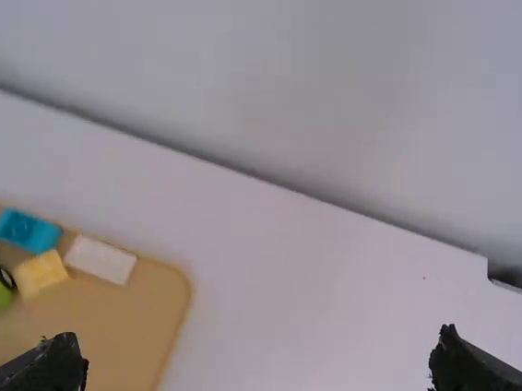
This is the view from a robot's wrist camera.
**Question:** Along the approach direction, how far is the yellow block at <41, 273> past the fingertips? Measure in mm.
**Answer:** 215 mm

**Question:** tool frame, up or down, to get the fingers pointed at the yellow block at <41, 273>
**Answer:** down

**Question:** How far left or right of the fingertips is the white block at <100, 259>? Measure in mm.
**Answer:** 155 mm to the left

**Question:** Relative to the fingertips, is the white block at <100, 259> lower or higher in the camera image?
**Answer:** higher

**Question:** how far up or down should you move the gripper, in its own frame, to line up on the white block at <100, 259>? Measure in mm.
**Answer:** 118 mm down

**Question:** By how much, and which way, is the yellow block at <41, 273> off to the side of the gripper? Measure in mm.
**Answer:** 203 mm to the left

